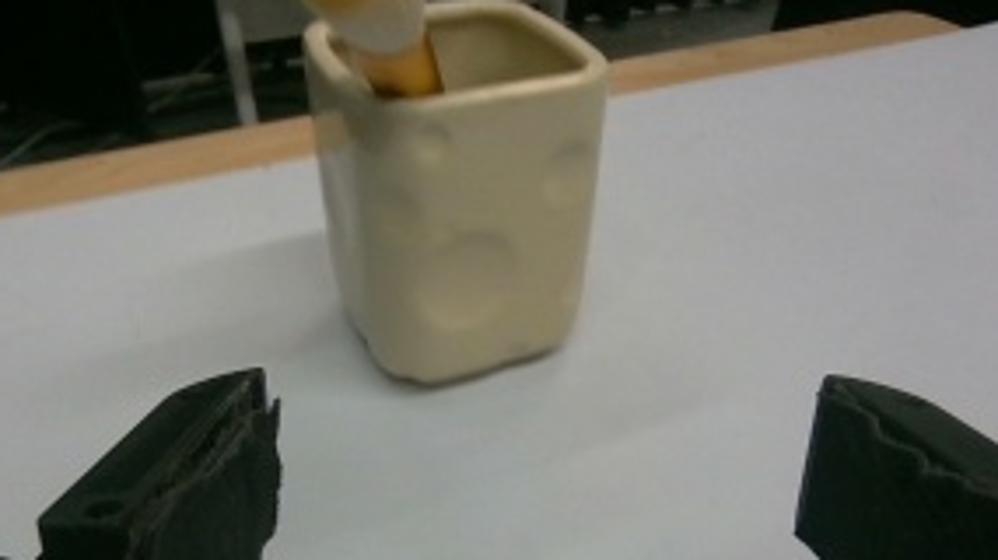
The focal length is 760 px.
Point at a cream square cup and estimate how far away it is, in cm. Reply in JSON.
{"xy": [456, 169], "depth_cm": 21.8}
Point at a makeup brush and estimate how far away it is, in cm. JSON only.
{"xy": [390, 40], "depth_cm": 18.4}
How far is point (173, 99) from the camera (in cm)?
185.0
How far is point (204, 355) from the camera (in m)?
0.29
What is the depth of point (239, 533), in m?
0.09
